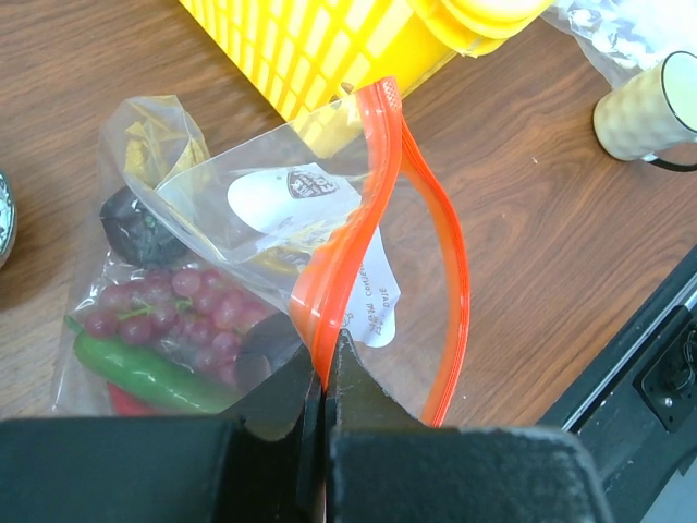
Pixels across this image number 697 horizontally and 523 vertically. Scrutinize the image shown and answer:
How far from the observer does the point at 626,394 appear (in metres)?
0.44

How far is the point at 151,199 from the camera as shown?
262 millimetres

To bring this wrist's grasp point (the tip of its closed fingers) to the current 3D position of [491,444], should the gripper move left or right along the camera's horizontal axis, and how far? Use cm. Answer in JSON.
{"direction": "right", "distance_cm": 1.9}

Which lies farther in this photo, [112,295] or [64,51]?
[64,51]

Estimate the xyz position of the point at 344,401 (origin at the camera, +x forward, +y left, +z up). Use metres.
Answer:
(0.082, 0.002, -0.027)

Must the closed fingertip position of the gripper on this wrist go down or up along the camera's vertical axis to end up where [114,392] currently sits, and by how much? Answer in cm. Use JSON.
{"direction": "down", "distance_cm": 5.9}

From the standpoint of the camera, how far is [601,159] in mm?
487

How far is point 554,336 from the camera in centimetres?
42.6

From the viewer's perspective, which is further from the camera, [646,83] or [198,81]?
[646,83]

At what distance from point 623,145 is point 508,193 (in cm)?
15.9

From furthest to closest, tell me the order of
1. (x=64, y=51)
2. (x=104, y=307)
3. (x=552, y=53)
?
(x=552, y=53) > (x=64, y=51) > (x=104, y=307)

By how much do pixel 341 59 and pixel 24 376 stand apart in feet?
0.93

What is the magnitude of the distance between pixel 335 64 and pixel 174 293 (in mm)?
173

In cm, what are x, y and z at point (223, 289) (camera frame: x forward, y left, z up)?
(26.9, 8.4, -1.5)

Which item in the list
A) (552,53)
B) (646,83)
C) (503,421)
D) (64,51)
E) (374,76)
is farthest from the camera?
(552,53)

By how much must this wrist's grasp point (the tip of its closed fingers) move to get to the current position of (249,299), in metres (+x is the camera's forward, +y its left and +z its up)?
(0.118, 0.058, 0.003)

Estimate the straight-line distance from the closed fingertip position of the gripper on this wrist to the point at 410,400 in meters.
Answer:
0.24

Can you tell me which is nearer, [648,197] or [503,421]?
[503,421]

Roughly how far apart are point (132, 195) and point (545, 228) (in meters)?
0.38

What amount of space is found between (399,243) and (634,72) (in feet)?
1.26

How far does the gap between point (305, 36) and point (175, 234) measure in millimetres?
143

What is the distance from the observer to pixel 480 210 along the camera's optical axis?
0.42 m

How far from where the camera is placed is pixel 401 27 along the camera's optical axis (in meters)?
0.18

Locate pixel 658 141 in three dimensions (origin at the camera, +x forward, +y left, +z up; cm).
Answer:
(44.3, -32.0, 13.1)

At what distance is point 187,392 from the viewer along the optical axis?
266 mm

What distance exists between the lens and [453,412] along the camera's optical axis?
376 mm

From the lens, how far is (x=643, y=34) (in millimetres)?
517
